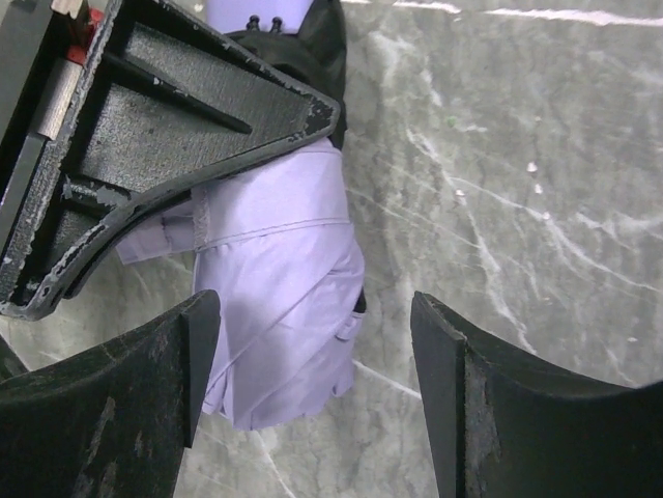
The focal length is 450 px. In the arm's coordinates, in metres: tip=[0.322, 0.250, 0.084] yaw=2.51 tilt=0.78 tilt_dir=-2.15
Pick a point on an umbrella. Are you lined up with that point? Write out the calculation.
Umbrella: at (283, 259)
Going straight down, the gripper lands at: (317, 295)
Error right in the picture ≈ -0.013 m
Error up in the picture ≈ 0.013 m
Picture right, in the arm's axes = (cos(yaw), sin(yaw)) = (cos(2.51), sin(2.51)) = (-0.807, 0.590)
Picture up, in the arm's axes = (-sin(yaw), cos(yaw)) = (-0.590, -0.807)
Move = error right × picture right + error up × picture up = -0.013 × (-0.807, 0.590) + 0.013 × (-0.590, -0.807) = (0.003, -0.018) m
Target = tip + move = (0.322, 0.250) + (0.003, -0.018) = (0.325, 0.232) m
Distance to move = √(0.003² + (-0.018)²) = 0.018 m
Lined up (within 0.02 m)? 0.018 < 0.02, so yes
